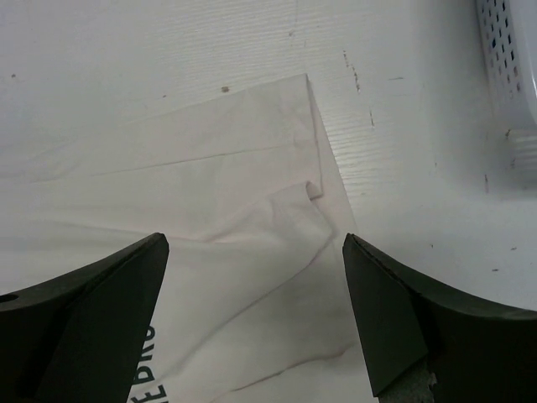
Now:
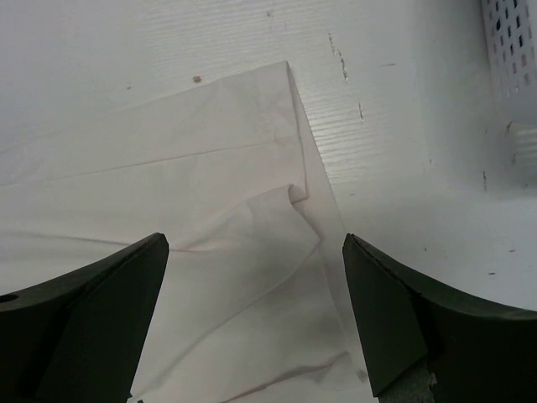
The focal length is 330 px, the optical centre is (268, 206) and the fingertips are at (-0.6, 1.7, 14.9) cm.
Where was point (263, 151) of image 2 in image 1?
[283, 153]
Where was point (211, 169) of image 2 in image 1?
[236, 168]
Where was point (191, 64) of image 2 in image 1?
[220, 76]
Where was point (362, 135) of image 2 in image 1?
[373, 140]
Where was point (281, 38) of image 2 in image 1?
[301, 54]
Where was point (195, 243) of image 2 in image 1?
[218, 235]
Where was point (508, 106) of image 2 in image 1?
[504, 112]
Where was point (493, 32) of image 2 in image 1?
[490, 49]
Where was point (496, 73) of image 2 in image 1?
[493, 85]
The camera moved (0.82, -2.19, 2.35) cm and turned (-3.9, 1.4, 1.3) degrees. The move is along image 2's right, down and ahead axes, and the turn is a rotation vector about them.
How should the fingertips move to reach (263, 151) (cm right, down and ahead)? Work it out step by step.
In image 1: (283, 153)
Lens distortion: small
With the camera's turn undone = (283, 153) rotated by (3.9, -1.4, -1.3) degrees = (274, 129)
Shift in y = 129 - 151 = -22 px
Pixels from centre = 129 - 206 = -77 px
Depth = (focal length * move down - pixels from centre * move ahead) / shift = (330 * (-2.19) - (-77) * 2.35) / (-22) = (-722.7 - (-180.95)) / (-22) = -541.75 / (-22) = 24.6 cm
Right of the camera = (x - centre x) * depth / focal length = (263 - 268) * 24.6 / 330 = -0.4 cm
Down from the camera = (y - centre y) * depth / focal length = (151 - 206) * 24.6 / 330 = -4.1 cm
Offset = (right, down, depth) - fingertips = (-0.4, -4.1, 24.6) - (-0.6, 1.7, 14.9) = (0.2, -5.8, 9.7) cm
Between the fingers? no
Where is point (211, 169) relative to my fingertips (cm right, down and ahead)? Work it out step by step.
In image 1: (236, 168)
Lens distortion: small
With the camera's turn undone = (236, 168) rotated by (3.9, -1.4, -1.3) degrees = (226, 146)
Shift in y = 146 - 169 = -23 px
Pixels from centre = 146 - 206 = -60 px
Depth = (focal length * move down - pixels from centre * move ahead) / shift = (330 * (-2.19) - (-60) * 2.35) / (-23) = (-722.7 - (-141)) / (-23) = -581.7 / (-23) = 25.3 cm
Right of the camera = (x - centre x) * depth / focal length = (211 - 268) * 25.3 / 330 = -4.4 cm
Down from the camera = (y - centre y) * depth / focal length = (169 - 206) * 25.3 / 330 = -2.8 cm
Offset = (right, down, depth) - fingertips = (-4.4, -2.8, 25.3) - (-0.6, 1.7, 14.9) = (-3.8, -4.5, 10.4) cm
Between the fingers? no
